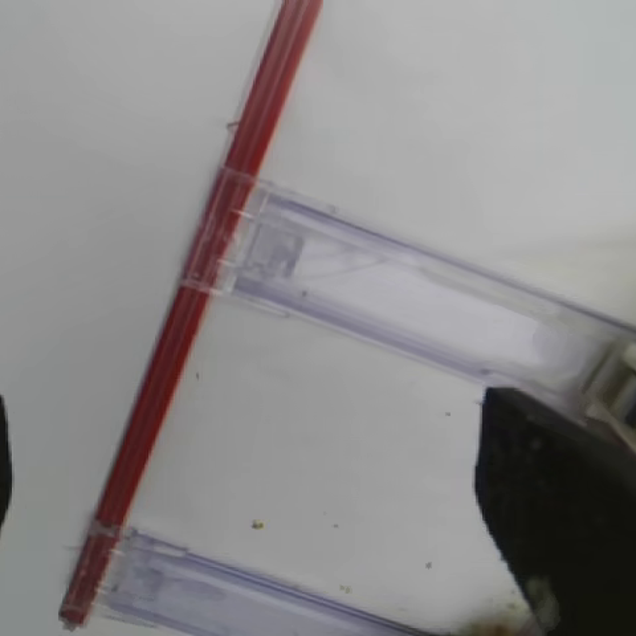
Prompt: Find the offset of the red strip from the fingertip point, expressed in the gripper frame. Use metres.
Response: right 0.016m, up 0.073m and forward 0.093m

